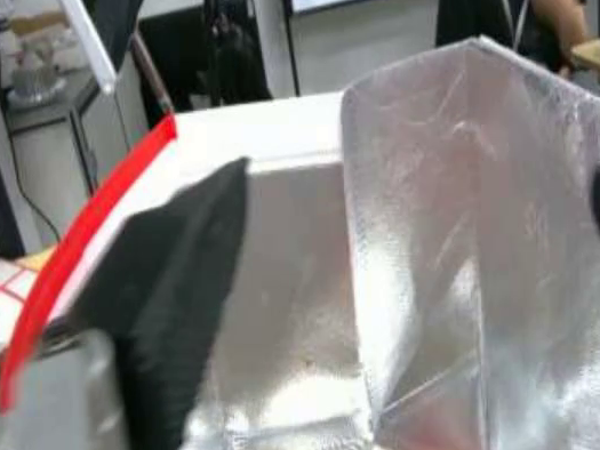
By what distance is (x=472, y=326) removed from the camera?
1.272ft

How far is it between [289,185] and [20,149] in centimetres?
139.3

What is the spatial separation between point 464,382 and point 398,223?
4.61 inches

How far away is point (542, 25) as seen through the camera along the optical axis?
1.599m

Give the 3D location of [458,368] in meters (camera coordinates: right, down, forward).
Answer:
(0.116, 0.078, 0.399)

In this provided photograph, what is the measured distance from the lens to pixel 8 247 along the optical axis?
1313 mm

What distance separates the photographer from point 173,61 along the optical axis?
2.579 m

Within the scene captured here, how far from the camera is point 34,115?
5.209 ft

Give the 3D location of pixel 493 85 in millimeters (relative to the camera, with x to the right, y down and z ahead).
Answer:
(117, -63, 320)

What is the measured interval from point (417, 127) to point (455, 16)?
1.487m

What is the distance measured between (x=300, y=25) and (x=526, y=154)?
2298 mm

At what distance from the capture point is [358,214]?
1.109 ft

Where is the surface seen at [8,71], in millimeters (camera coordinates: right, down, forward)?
(-798, -323, 1623)

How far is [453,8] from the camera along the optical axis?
168.5 cm

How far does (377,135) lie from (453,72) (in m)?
0.056

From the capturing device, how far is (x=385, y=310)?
14.66 inches

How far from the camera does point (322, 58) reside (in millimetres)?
2572

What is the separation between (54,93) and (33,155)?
174 millimetres
